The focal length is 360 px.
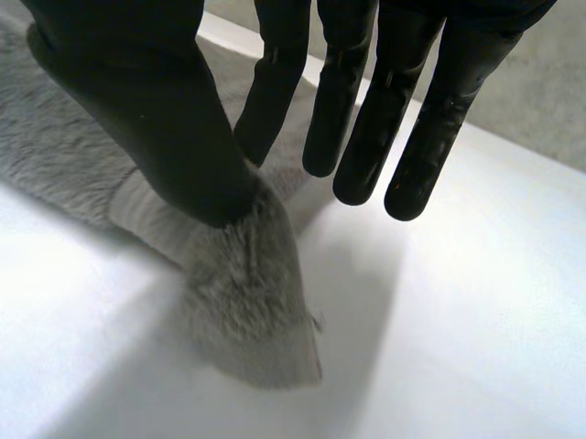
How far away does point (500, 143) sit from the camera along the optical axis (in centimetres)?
56.5

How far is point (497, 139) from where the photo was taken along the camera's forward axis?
57.2cm

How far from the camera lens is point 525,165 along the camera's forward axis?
1.745 ft

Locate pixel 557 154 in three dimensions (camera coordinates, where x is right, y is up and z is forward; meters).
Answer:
(0.428, 0.100, 0.571)

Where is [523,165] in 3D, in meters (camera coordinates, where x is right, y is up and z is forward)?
(0.348, 0.077, 0.533)

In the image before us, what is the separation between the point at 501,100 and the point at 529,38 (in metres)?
0.089

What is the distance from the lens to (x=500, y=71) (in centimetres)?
55.1

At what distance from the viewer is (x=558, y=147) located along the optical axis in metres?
0.568

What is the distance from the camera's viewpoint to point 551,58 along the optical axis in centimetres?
52.2

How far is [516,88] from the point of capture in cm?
55.3

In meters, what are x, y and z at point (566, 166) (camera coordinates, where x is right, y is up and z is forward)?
(0.441, 0.079, 0.570)

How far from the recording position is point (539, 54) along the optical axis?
1.721 feet

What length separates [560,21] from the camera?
1.641 feet
